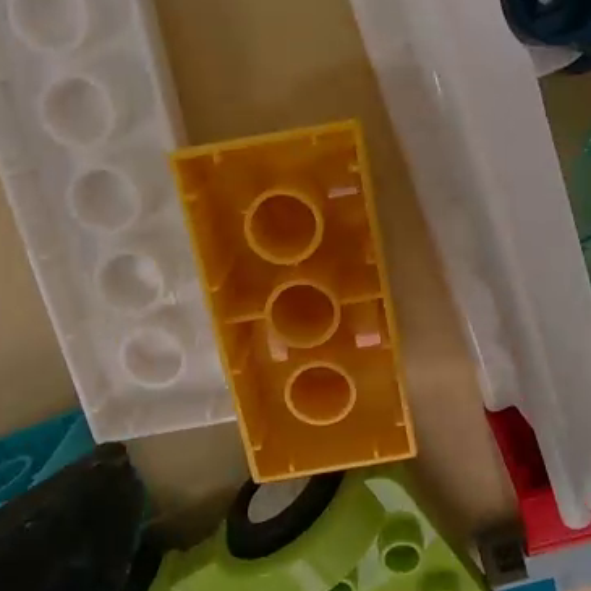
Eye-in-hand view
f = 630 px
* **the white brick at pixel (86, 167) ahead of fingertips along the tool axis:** 3.8 cm
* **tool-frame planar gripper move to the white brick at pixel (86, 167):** left by 5.3 cm and up by 3.7 cm
